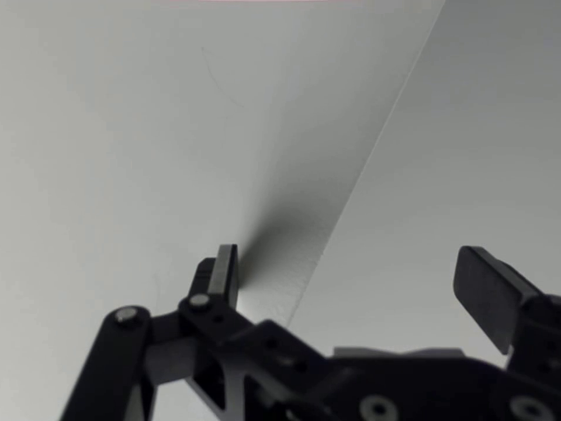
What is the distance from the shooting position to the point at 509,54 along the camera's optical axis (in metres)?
0.71

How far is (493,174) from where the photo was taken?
68.9 cm

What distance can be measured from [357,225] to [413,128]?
0.18 meters

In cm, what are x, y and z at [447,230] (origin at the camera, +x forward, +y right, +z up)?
(64.7, 26.5, -3.2)

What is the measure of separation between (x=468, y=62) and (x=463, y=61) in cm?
1.2

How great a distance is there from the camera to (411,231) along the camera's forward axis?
2.028 ft

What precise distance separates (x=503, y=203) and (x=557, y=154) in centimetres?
17.6

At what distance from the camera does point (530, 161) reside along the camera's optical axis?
28.76 inches

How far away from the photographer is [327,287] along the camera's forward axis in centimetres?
57.1

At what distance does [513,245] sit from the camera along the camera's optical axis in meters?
0.71

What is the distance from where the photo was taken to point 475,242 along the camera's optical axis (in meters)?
0.67

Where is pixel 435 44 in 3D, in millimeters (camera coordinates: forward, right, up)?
(642, 245, 262)

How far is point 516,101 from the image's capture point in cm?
71.7

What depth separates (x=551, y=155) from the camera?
75.6 cm

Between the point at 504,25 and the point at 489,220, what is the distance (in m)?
0.34

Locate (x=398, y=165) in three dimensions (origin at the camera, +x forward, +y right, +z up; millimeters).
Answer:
(604, 176, 67)

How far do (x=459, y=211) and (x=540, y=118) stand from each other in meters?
0.27

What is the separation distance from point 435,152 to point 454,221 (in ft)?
0.38
